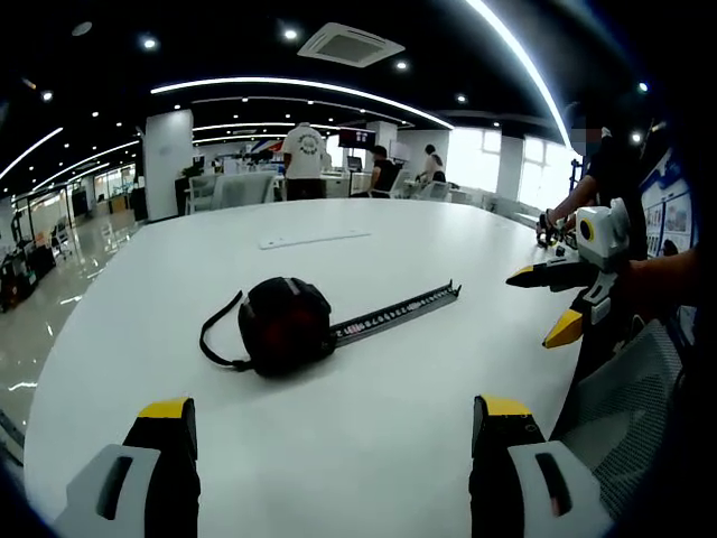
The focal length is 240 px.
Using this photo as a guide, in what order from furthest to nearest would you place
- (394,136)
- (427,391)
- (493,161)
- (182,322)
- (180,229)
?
(394,136) → (493,161) → (180,229) → (182,322) → (427,391)

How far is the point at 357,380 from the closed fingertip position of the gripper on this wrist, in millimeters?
103

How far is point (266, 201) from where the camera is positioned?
1.316 m

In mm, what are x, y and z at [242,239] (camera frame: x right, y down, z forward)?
(-261, -111, 546)

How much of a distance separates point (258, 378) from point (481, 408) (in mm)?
191

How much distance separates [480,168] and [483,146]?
24.32 inches

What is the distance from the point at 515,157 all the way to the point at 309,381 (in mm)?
6050

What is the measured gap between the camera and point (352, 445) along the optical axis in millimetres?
153

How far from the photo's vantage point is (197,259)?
1.417 feet

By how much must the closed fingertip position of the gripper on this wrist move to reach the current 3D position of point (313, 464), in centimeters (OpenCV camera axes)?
(-2.9, 7.3, 2.0)

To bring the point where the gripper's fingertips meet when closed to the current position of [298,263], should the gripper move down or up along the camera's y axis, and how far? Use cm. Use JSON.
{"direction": "up", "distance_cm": 9.6}

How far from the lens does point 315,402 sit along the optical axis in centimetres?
18.8

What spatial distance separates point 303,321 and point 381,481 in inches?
5.71

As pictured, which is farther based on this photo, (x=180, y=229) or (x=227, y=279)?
(x=180, y=229)

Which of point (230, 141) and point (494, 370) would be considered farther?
point (230, 141)

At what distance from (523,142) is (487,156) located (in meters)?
1.076

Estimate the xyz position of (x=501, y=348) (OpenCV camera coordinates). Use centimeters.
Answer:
(19.9, 8.3, 25.5)

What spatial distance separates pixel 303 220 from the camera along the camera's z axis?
73.6cm

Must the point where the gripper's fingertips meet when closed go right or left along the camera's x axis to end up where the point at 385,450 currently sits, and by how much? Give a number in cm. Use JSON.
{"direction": "right", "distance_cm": 2.6}

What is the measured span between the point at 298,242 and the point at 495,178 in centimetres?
581.8

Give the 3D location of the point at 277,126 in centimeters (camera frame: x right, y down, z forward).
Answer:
(-199.2, -447.1, 547.0)

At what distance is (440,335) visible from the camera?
0.277m

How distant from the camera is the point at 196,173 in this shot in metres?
2.782

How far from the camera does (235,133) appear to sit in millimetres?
5213

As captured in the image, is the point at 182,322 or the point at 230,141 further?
the point at 230,141

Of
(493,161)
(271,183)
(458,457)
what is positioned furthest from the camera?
(493,161)

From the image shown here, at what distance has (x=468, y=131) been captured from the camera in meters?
4.706
